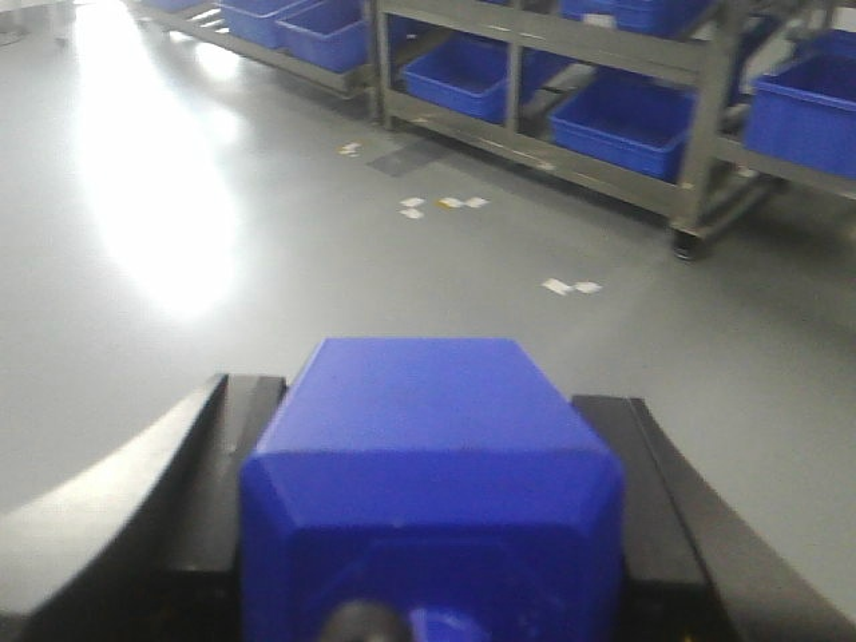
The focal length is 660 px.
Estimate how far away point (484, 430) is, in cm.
8.4
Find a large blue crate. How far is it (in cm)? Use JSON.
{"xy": [804, 106], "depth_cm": 152.2}
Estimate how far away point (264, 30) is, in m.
2.880
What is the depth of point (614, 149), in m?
2.010
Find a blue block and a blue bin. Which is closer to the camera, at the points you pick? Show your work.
Blue block: pixel (423, 478), depth ~ 7.4 cm
Blue bin: pixel (625, 121), depth ~ 214.6 cm
Comparison: 7.4 < 214.6
Closer: blue block
